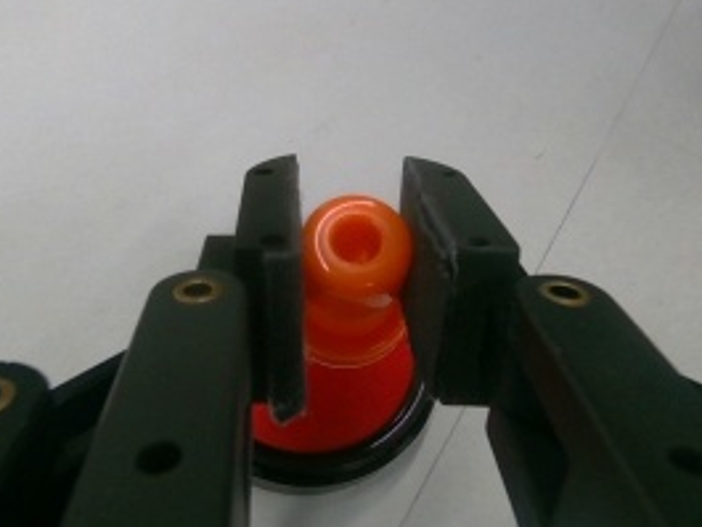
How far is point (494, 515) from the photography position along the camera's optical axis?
0.139 metres

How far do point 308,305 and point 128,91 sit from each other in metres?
0.136

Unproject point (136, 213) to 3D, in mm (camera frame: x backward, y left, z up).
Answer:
(-169, 65, 15)

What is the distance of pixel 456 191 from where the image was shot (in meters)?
0.098

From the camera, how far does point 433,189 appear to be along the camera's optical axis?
98mm

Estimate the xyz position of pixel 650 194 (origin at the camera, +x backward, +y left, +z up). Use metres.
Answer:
(-0.211, -0.105, 0.024)

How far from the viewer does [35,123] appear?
0.596 ft

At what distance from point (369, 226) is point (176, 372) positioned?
0.050 metres

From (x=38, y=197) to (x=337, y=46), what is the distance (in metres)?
0.128

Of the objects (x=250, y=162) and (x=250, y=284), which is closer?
(x=250, y=284)

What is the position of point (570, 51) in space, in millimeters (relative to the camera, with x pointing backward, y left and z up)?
(-253, -94, 91)

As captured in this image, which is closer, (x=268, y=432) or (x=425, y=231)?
(x=425, y=231)

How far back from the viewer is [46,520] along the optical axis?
5.8cm

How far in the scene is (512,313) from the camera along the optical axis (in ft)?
0.260

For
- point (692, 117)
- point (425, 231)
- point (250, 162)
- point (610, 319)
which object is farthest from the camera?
point (692, 117)

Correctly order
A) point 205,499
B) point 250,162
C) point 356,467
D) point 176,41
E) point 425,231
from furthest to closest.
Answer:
point 176,41 > point 250,162 > point 356,467 > point 425,231 > point 205,499

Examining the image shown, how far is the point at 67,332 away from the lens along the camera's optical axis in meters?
0.145

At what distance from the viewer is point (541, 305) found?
0.075m

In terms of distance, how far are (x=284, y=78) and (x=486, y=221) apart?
14.7cm

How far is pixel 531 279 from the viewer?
81mm

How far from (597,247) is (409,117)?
0.078 meters

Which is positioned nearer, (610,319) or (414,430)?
(610,319)

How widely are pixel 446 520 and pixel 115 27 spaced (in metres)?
0.204
